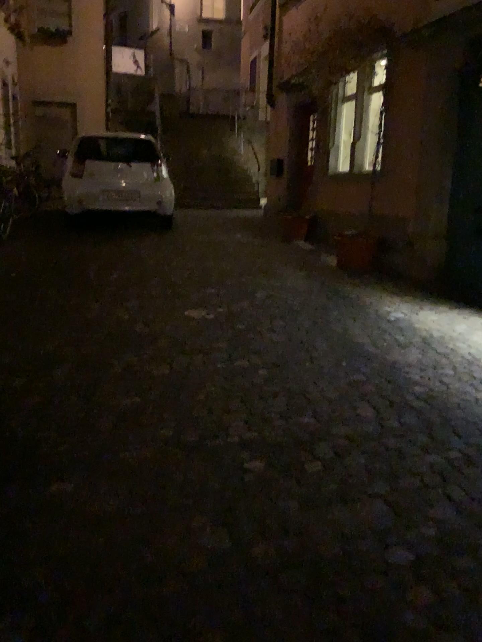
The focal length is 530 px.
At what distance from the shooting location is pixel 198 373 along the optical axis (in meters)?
3.27

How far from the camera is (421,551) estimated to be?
71.4 inches

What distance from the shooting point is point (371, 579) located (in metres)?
1.70

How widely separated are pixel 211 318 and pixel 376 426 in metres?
1.90

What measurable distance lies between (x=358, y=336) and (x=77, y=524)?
255cm

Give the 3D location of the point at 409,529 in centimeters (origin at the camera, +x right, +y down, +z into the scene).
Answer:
(61, 78, 193)

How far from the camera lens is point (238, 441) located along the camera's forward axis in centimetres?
254

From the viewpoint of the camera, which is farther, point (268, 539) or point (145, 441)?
point (145, 441)

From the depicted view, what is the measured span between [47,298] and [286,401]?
8.47 ft

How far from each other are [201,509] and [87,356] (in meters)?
1.73

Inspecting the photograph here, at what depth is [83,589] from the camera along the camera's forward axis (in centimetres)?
169

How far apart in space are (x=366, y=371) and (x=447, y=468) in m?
1.09

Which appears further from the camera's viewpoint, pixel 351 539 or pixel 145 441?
pixel 145 441

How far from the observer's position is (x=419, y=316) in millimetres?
4426

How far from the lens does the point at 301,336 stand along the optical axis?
3920mm

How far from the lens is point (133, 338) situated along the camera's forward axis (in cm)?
380

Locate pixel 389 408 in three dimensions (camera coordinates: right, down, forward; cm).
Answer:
(80, 51, 286)

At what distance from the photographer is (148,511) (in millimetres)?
2039

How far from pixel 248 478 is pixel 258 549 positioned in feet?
1.46

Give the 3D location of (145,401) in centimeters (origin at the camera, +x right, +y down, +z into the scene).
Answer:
(-52, 48, 292)
